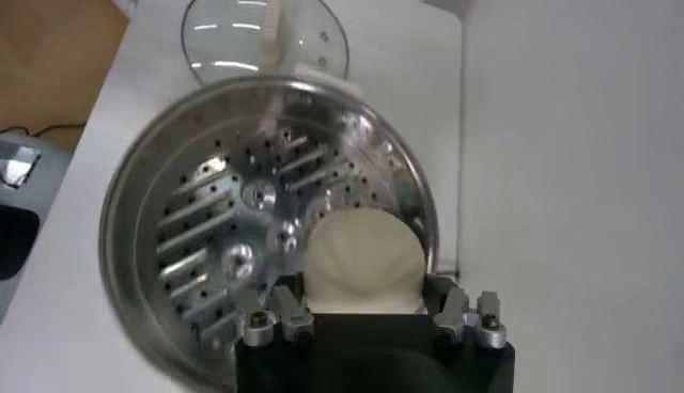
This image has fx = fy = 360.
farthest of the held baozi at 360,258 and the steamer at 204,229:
the steamer
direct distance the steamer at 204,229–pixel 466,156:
475 mm
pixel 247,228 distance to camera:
374 mm
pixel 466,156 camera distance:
646 mm
